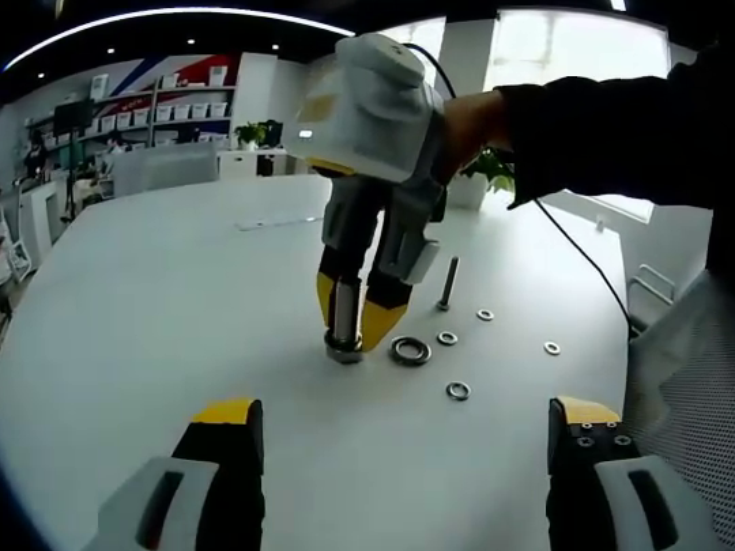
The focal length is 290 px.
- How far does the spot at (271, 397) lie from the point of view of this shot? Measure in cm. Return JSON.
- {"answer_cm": 17.9}
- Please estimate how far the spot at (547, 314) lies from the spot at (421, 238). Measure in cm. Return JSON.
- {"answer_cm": 25.7}
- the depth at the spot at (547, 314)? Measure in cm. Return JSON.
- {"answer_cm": 31.6}
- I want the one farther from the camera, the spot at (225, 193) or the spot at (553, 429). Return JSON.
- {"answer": "spot at (225, 193)"}
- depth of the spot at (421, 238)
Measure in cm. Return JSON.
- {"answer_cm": 17.0}
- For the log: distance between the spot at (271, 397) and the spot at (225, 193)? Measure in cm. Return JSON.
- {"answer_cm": 72.2}
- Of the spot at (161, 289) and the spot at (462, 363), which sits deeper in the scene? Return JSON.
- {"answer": "spot at (161, 289)"}
